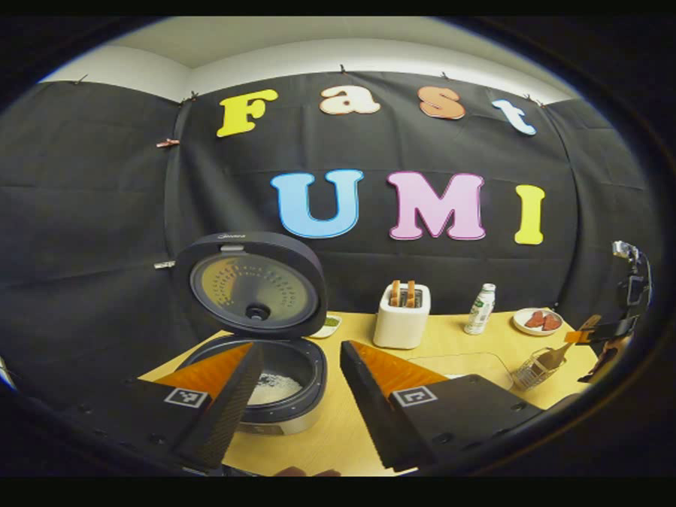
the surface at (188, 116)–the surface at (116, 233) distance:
28.3 inches
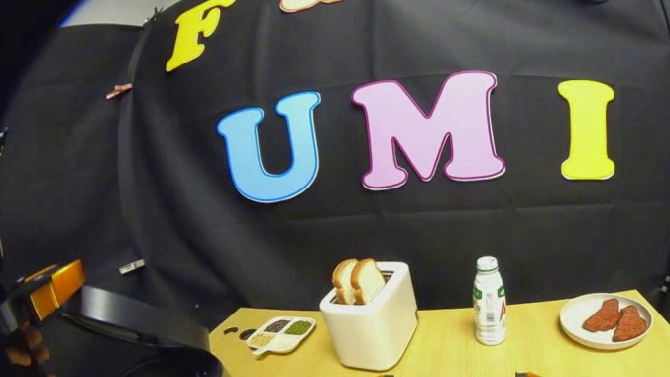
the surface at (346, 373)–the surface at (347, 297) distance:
7.1 inches
